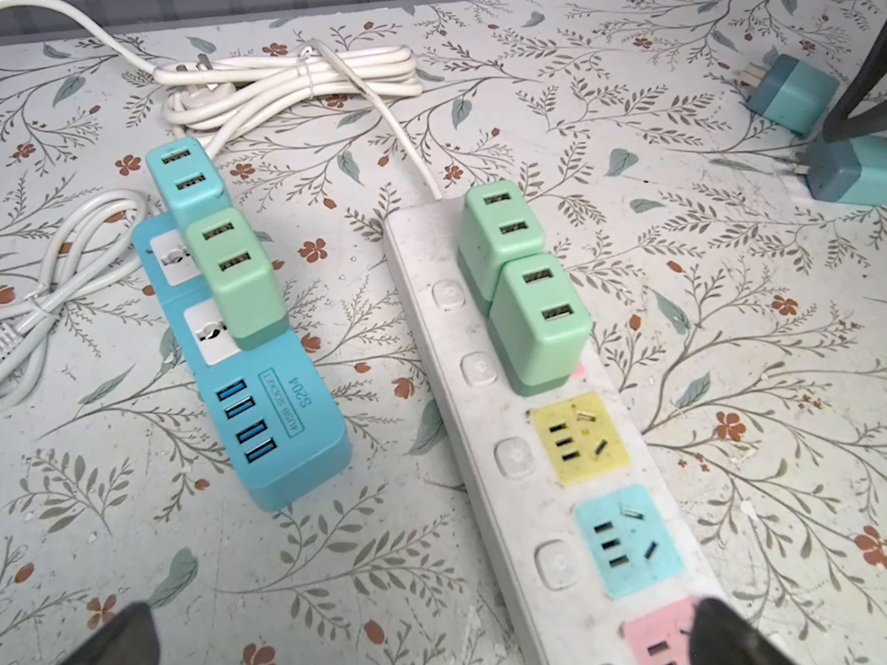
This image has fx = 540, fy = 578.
Horizontally, the white power strip at (482,371) falls on this side of the gripper in the photo: right
Looking at the image, the pink socket at (661,661) is positioned relative to the white power strip at (482,371) in this vertical direction: down.
direction to move the white power strip at (482,371) to reach the pink socket at (661,661), left or right: right
The way the pink socket at (661,661) must go, vertically in the frame, to land at the yellow socket at (578,438) is up.
